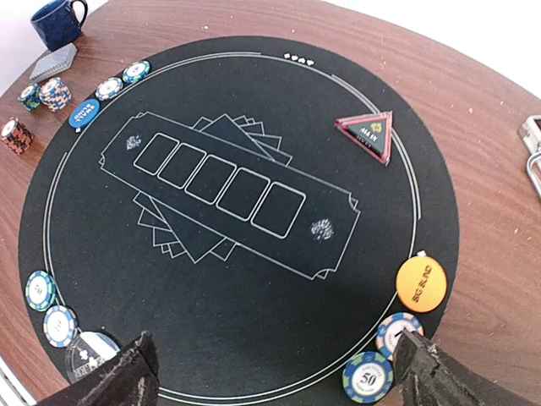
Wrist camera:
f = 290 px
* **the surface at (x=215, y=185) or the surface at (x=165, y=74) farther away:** The surface at (x=165, y=74)
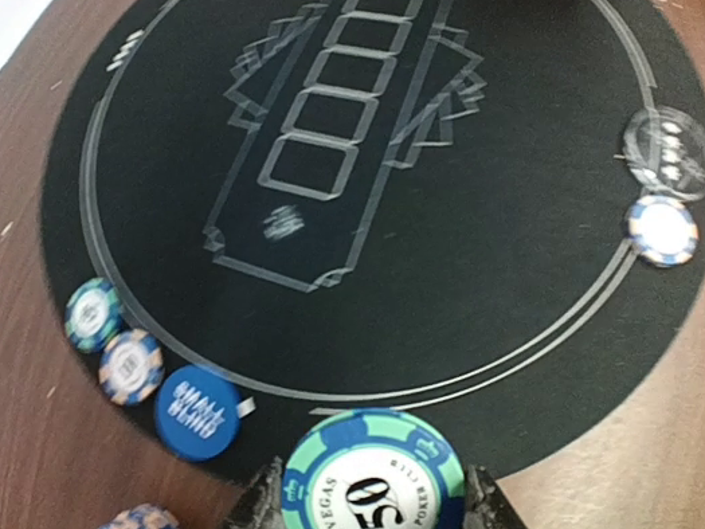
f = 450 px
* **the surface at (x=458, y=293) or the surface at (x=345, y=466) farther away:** The surface at (x=458, y=293)
